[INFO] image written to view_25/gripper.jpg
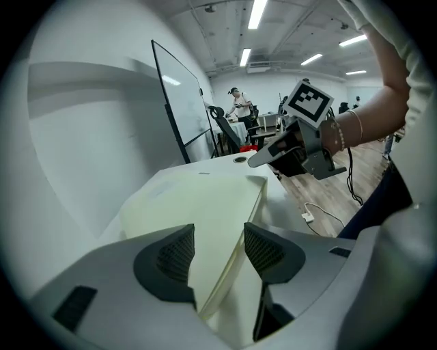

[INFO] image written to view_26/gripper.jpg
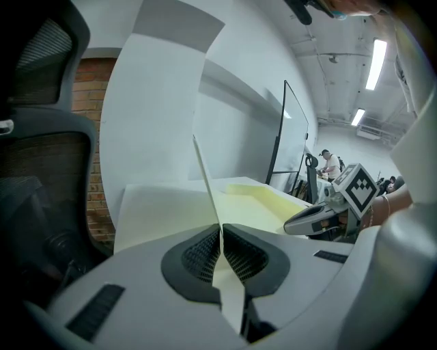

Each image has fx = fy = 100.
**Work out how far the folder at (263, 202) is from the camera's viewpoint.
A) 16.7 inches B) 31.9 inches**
A

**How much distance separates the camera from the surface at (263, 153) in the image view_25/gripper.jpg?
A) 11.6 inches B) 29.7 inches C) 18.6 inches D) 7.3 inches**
D

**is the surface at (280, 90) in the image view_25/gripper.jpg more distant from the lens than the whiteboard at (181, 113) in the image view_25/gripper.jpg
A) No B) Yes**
B

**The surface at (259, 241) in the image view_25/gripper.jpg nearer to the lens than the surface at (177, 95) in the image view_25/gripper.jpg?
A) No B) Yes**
B

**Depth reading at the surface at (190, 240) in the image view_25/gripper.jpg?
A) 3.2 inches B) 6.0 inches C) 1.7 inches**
A

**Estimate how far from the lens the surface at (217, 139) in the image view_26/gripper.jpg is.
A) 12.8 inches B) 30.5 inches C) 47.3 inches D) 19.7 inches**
B

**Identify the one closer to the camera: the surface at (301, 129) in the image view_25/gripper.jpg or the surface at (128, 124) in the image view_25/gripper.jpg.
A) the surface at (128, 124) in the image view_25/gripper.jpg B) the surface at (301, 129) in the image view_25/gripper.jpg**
B

